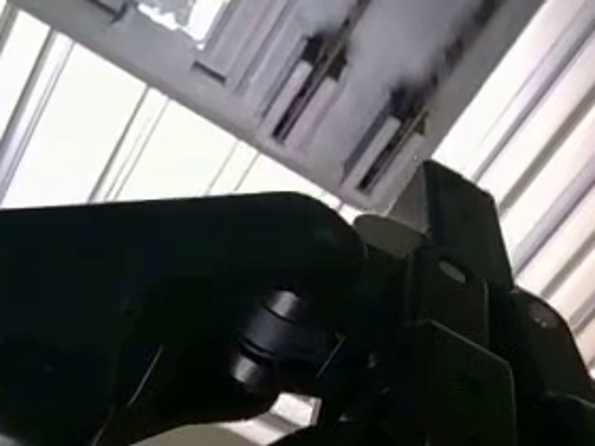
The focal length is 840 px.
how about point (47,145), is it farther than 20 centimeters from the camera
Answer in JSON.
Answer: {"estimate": true}
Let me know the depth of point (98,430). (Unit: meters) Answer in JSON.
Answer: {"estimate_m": 0.073}
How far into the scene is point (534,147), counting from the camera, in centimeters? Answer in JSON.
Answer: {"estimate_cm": 31.7}
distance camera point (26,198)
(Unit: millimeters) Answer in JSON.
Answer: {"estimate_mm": 360}
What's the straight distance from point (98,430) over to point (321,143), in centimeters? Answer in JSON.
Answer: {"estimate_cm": 25.1}
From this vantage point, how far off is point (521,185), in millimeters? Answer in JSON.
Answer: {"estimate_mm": 324}
